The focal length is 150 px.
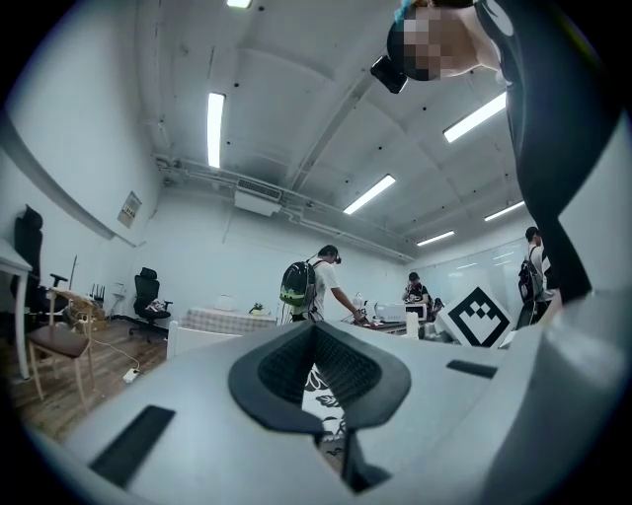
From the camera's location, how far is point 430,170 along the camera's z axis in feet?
8.511

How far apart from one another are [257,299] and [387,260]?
4576 mm

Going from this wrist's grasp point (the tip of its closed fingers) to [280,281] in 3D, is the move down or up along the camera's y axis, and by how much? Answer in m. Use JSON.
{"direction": "down", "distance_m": 0.660}

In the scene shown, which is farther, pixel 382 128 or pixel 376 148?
pixel 376 148

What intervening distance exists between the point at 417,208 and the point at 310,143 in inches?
142.51

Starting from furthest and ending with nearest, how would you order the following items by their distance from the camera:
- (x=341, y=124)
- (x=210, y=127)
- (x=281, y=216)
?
(x=281, y=216)
(x=341, y=124)
(x=210, y=127)

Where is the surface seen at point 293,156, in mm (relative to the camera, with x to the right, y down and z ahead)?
(-386, -1775, 2521)

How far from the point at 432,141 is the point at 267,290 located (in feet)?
14.833

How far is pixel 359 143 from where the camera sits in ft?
7.579

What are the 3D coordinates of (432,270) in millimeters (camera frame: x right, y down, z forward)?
(4363, 772, 4637)

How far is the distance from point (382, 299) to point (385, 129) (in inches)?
183.04

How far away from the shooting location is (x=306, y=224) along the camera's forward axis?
351.1cm

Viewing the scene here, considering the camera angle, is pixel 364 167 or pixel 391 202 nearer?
pixel 364 167

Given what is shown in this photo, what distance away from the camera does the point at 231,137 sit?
80.12 inches

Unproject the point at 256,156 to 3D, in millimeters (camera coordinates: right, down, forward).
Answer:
(-1120, -1816, 2486)

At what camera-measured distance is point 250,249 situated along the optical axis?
313.0 cm

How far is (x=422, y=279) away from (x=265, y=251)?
18.365ft

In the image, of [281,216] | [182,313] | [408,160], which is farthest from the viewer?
[281,216]

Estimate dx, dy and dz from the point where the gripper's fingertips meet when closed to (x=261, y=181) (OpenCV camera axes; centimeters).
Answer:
(-97.0, -129.2, 236.4)

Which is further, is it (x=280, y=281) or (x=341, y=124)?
(x=280, y=281)

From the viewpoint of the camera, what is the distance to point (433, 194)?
10.709ft

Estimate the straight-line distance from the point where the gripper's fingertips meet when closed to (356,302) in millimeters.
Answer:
1737

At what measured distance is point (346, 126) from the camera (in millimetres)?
2027

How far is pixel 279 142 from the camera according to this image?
2238mm

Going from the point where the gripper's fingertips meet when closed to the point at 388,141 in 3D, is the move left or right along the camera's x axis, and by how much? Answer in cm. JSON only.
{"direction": "right", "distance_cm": 134.8}

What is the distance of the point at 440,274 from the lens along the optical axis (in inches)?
169.89

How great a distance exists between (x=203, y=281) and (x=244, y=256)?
97.6cm
